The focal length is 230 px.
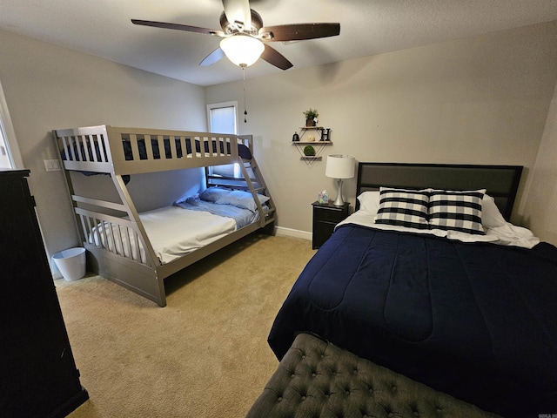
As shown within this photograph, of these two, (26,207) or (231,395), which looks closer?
(26,207)

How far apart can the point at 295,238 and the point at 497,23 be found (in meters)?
3.12

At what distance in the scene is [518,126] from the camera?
222 cm

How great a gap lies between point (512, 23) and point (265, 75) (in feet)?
8.61

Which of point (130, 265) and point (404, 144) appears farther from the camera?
point (404, 144)

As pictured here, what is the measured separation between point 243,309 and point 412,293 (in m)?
1.40

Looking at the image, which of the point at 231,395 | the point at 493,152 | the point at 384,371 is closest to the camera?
the point at 384,371

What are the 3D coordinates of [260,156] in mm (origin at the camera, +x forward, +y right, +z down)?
(3719, -287, -848)

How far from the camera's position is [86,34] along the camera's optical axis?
7.02 ft

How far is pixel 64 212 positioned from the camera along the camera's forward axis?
2.55 m

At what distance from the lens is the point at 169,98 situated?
3500mm

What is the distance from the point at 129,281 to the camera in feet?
7.55

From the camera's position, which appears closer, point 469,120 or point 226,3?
point 226,3

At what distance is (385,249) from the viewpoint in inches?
68.8

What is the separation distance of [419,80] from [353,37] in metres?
0.91

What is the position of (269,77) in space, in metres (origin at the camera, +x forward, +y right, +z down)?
(3.37, -0.13, -1.91)

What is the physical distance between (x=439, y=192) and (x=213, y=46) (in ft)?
8.93

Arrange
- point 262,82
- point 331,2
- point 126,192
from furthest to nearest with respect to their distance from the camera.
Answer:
1. point 262,82
2. point 126,192
3. point 331,2

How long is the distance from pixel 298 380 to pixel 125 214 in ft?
9.27

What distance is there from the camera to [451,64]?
2.37m

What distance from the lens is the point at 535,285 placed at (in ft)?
4.26

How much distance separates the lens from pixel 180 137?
8.33 ft

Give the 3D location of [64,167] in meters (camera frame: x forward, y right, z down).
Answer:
(2.44, -2.26, -0.44)
